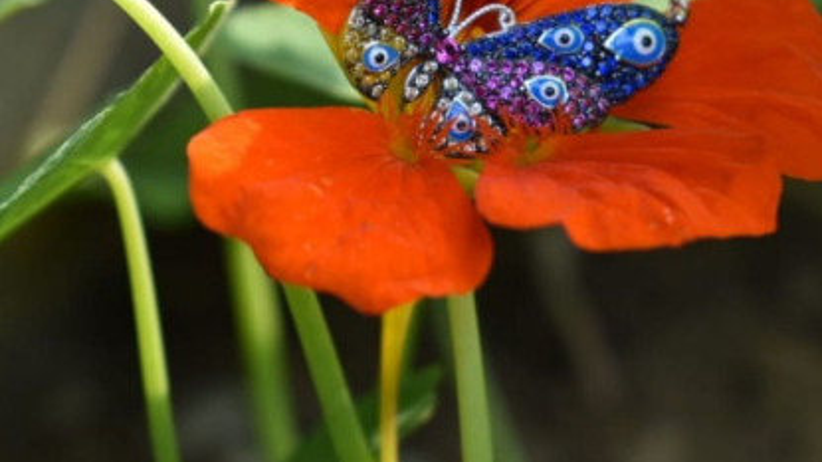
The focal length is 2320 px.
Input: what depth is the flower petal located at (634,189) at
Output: The depth at the flower petal located at (634,189) is 7.4 in.
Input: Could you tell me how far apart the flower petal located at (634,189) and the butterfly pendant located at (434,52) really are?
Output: The flower petal located at (634,189) and the butterfly pendant located at (434,52) are 1.1 in apart.
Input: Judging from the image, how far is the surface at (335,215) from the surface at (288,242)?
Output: Going straight from the surface at (335,215) to the surface at (288,242) covers 0.2 in.
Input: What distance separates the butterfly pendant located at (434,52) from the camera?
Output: The picture puts the butterfly pendant located at (434,52) at a depth of 8.1 in.
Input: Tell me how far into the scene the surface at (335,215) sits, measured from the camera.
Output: Seen from the camera, the surface at (335,215) lies at a depth of 7.3 in.
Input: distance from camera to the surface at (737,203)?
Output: From where the picture was taken, the surface at (737,203) is about 7.3 in away.
